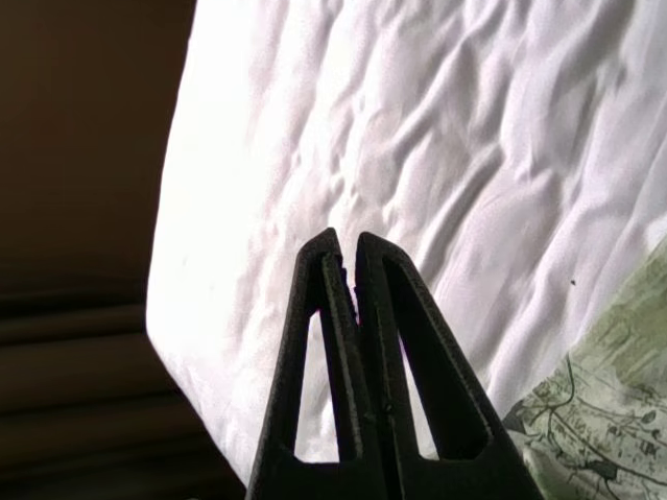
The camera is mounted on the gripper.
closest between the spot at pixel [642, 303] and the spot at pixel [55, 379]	spot at pixel [642, 303]
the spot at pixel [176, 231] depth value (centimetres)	75.9
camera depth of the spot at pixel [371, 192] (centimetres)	51.0
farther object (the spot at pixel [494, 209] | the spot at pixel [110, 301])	spot at pixel [110, 301]
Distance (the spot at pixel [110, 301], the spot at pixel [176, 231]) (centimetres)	82.7
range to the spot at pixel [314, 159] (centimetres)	56.2
